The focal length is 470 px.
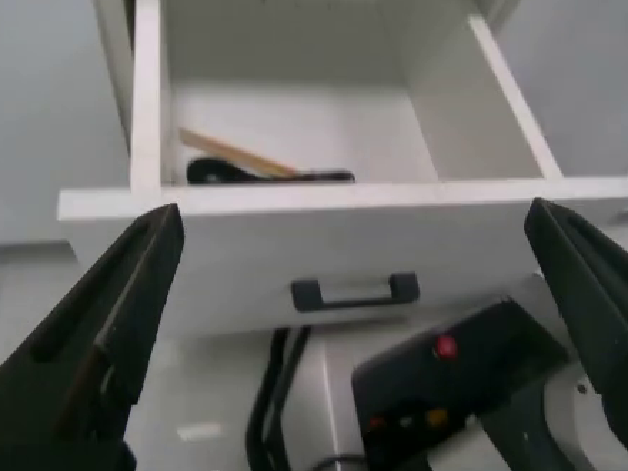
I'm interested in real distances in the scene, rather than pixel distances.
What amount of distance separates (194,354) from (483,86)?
0.54 meters

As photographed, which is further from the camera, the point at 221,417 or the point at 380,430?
the point at 221,417

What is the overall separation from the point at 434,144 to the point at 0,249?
644mm

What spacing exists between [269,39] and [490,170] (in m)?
0.28

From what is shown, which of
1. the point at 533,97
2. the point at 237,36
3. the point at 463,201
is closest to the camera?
the point at 463,201

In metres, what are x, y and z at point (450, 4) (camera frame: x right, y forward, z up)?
(0.138, 0.465, 0.234)

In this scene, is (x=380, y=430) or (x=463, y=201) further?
(x=380, y=430)

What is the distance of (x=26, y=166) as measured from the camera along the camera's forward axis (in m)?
0.55

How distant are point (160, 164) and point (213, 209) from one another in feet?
0.16

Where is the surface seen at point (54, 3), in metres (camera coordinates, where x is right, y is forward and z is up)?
(-0.213, 0.379, 0.190)

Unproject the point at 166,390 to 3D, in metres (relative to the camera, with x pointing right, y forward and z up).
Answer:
(-0.217, 0.676, -0.227)

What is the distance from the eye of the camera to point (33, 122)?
49.2 cm

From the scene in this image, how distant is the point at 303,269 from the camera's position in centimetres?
33.9

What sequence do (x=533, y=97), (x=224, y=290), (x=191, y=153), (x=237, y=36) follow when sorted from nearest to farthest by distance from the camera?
(x=224, y=290) < (x=191, y=153) < (x=237, y=36) < (x=533, y=97)

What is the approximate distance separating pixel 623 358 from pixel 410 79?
0.49 m

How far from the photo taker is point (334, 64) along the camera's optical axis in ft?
1.72

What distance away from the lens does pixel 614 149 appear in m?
0.78

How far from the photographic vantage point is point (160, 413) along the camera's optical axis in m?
0.67

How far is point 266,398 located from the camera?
53.7 cm

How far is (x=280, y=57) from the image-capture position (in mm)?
510

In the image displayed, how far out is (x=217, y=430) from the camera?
68.3cm

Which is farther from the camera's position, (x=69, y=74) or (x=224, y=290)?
(x=69, y=74)

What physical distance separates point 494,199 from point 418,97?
0.26m
